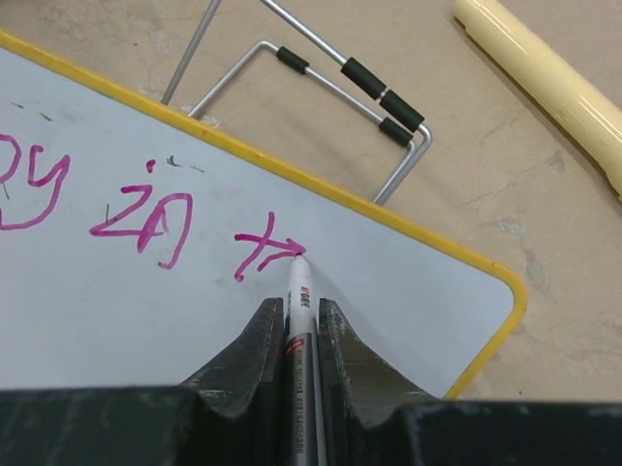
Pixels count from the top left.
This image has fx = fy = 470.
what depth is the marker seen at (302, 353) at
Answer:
11.7 centimetres
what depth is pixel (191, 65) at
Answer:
37.2 centimetres
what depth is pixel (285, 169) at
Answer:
18.9 centimetres
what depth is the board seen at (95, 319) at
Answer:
21.8 centimetres
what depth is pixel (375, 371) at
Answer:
8.8 centimetres
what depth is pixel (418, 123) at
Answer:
25.8 centimetres
